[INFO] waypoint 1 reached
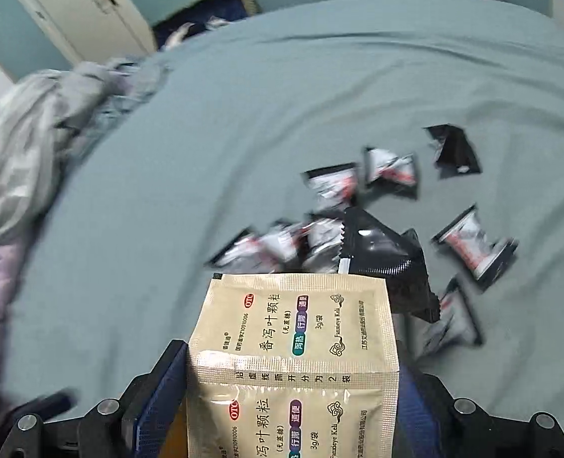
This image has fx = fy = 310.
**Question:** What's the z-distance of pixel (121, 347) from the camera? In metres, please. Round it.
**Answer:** 0.31 m

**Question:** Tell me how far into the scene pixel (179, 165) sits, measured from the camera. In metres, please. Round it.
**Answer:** 0.45 m

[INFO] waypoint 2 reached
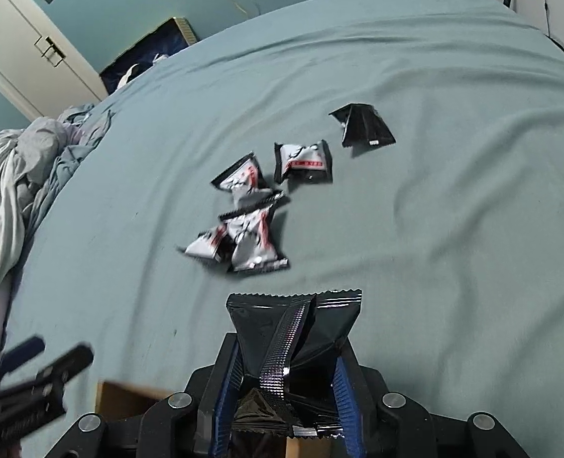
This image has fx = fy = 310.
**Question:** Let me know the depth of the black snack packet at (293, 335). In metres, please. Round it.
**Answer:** 0.10 m

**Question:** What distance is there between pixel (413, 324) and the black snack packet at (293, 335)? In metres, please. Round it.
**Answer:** 0.14 m

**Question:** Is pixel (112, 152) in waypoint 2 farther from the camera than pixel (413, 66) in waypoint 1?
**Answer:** yes

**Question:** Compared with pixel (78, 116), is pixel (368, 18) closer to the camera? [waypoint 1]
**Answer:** yes

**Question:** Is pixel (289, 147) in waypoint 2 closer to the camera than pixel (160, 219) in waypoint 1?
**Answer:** yes

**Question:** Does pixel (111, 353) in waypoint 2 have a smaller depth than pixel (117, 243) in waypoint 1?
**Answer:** yes

